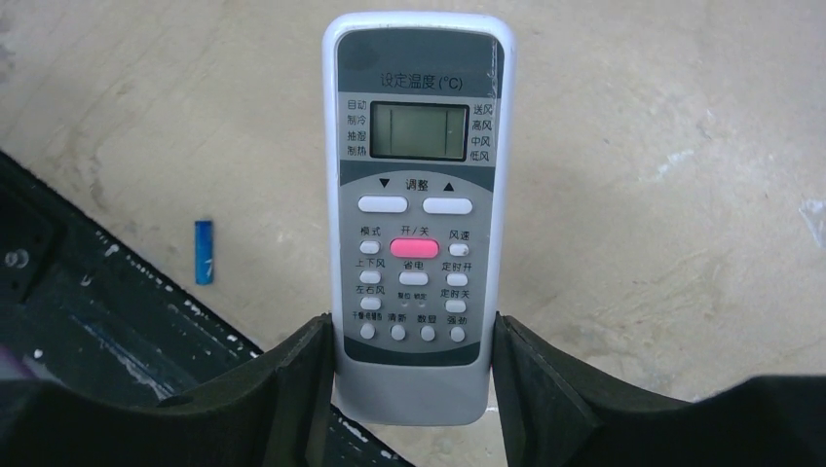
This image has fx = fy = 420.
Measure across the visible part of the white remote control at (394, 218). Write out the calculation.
Physical span ≈ 5.2 cm
Endpoints: (329, 218), (504, 218)
Span in the image = 504 - 329 = 175 px
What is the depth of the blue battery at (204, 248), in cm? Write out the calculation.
Physical span ≈ 4.2 cm
Endpoints: (204, 220), (204, 284)
Span in the image = 284 - 220 = 64 px
Depth = focal length * physical span / span in the image = 420 * 4.2 / 64 = 27.6 cm
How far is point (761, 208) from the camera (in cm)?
21.8
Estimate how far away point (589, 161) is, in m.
0.234
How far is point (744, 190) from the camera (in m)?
0.219
